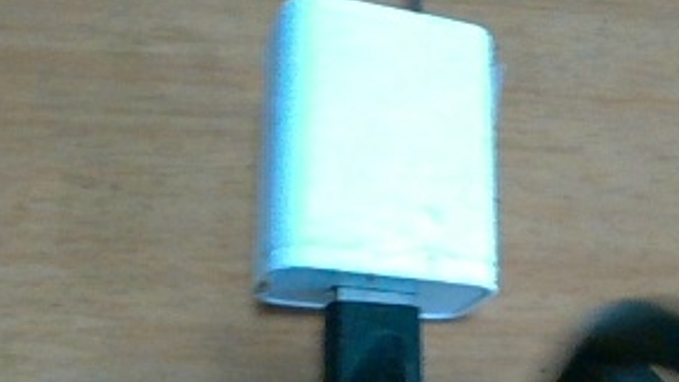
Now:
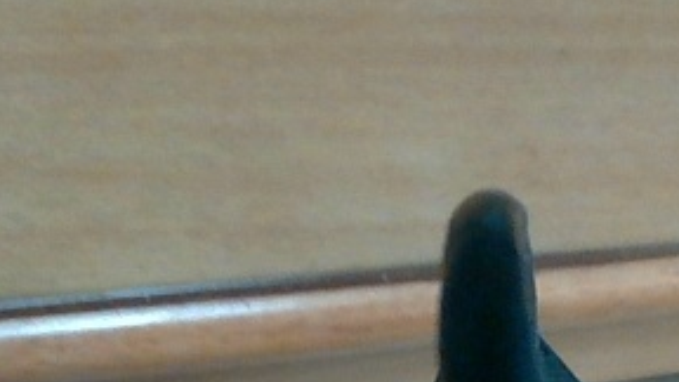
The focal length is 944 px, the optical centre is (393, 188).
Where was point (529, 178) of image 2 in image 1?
out of view
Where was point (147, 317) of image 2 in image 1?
out of view
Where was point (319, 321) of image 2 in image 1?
out of view
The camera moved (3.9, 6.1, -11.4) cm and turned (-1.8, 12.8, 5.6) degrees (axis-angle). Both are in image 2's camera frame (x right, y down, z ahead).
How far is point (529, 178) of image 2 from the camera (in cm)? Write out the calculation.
In image 1: out of view, so can't triangulate
Depth ≈ 27.5 cm
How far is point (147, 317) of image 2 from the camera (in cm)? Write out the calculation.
In image 1: out of view, so can't triangulate
Depth ≈ 22.1 cm
